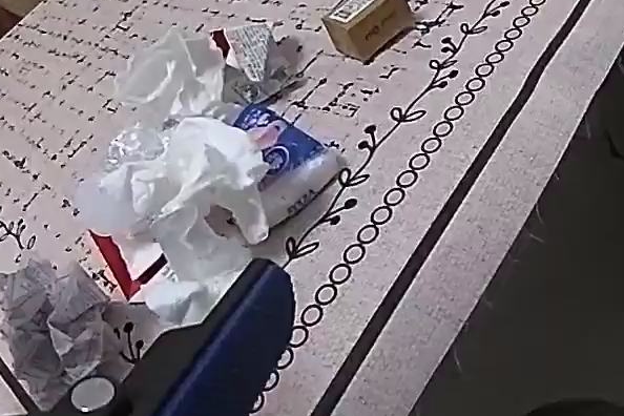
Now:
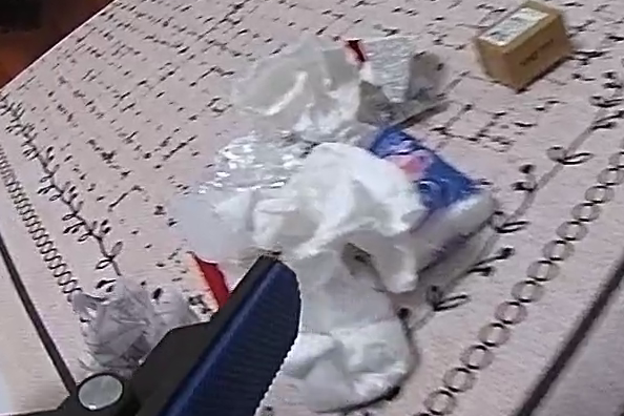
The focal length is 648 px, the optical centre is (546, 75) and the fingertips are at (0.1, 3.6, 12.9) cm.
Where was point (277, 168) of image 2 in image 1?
[157, 149]
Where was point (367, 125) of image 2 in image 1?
[232, 104]
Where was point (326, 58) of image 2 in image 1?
[190, 47]
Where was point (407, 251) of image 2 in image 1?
[258, 205]
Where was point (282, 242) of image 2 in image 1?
[155, 206]
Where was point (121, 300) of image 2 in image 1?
[27, 270]
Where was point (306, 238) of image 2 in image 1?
[171, 199]
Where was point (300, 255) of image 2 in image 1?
[165, 212]
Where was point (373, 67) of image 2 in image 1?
[236, 53]
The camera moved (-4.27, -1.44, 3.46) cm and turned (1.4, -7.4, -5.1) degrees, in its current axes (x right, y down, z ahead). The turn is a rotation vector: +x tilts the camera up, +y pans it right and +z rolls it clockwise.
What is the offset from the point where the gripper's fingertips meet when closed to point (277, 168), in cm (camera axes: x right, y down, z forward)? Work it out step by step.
Match in image 1: (157, 149)
Lens distortion: noticeable, but triangulation still works here
Corrected for the turn = (157, 149) rotated by (-1.4, 7.4, 5.1) degrees = (257, 131)
Shift in y = 131 - 168 = -37 px
Pixels from centre = 131 - 75 = 56 px
Depth = (focal length * move down - pixels from centre * move ahead) / shift = (648 * (-1.44) - 56 * 3.46) / (-37) = (-933.12 - 193.76) / (-37) = -1126.88 / (-37) = 30.5 cm
Right of the camera: about -13.6 cm
Down from the camera: about 4.7 cm
From the fingertips = (right, down, depth) - fingertips = (-13.6, 4.7, 30.5) - (0.1, 3.6, 12.9) = (-13.7, 1.1, 17.6) cm
Would closing now pinch that exact spot? no
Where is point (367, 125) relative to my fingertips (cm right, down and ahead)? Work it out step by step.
Match in image 1: (232, 104)
Lens distortion: too large to triangulate
Estimated depth: about 32.1 cm
Right of the camera: about -9.1 cm
Down from the camera: about 2.6 cm
From the fingertips = (right, down, depth) - fingertips = (-9.1, 2.6, 32.1) - (0.1, 3.6, 12.9) = (-9.2, -1.0, 19.2) cm
Would closing now pinch that exact spot? no
